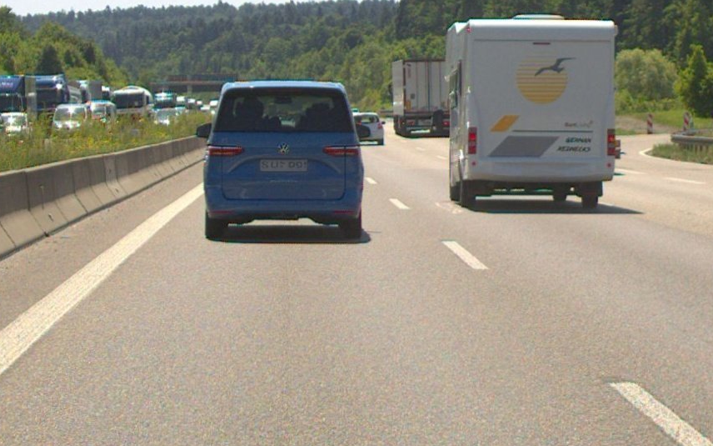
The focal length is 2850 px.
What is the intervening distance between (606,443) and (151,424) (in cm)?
217

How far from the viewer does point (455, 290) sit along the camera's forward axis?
22966 mm

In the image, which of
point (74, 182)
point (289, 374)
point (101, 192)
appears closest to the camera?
point (289, 374)

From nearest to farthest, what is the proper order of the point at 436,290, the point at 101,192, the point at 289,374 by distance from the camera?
the point at 289,374 < the point at 436,290 < the point at 101,192

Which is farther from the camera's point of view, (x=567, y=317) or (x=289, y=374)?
(x=567, y=317)

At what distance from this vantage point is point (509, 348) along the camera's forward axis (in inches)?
691

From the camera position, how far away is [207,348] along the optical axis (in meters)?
17.4

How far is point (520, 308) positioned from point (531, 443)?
8.17 metres

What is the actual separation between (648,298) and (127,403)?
28.4ft

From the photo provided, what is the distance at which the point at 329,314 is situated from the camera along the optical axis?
20258mm

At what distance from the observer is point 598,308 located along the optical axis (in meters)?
20.9

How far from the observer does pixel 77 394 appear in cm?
1468

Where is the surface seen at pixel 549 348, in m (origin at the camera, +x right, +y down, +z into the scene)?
(1.19, 0.76, 17.59)

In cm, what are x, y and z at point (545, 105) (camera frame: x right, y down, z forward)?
(286, -176, 4305)

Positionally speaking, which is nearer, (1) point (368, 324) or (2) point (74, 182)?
(1) point (368, 324)

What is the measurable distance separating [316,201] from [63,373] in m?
16.1

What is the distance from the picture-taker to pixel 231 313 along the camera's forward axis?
2023cm

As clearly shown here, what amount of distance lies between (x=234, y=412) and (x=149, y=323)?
5.60 m

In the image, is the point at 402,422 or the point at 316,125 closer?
the point at 402,422

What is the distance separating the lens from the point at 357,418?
1377cm

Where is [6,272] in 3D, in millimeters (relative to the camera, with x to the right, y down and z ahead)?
(-3037, 423, 24718)

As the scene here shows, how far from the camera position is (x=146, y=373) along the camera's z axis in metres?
15.9

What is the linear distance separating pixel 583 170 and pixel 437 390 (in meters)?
28.2
